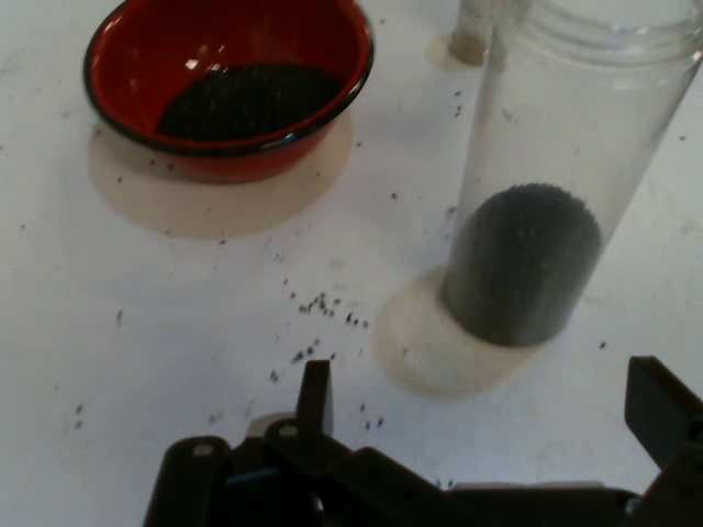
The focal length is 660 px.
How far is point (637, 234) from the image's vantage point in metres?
0.356

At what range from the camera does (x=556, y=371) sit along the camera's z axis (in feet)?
1.031

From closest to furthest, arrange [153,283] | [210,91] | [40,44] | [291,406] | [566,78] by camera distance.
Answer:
[566,78] < [291,406] < [153,283] < [210,91] < [40,44]

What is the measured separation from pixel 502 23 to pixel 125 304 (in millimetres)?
237

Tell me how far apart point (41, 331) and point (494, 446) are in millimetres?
228

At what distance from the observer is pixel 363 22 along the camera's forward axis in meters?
0.366

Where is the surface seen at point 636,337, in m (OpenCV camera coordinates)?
(0.137, 0.035, 0.322)

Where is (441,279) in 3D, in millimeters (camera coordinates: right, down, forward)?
(47, 8, 345)

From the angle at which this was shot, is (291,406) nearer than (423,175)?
Yes

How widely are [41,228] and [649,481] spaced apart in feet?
1.089

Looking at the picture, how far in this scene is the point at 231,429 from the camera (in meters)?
0.304

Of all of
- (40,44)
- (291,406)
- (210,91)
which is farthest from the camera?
(40,44)

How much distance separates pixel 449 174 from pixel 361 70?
8.1 centimetres

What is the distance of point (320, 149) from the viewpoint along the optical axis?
40.0 centimetres

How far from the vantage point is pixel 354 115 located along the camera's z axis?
0.415 meters

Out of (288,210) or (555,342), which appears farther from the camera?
(288,210)

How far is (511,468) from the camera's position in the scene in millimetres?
290

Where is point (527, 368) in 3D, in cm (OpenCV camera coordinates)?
(8.4, 4.9, 31.5)

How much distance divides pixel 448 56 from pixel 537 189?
0.795 ft

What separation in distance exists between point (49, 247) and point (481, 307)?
23.4cm

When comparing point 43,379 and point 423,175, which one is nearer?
point 43,379

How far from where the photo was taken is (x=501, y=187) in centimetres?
23.6

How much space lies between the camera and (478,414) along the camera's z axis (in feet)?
0.996
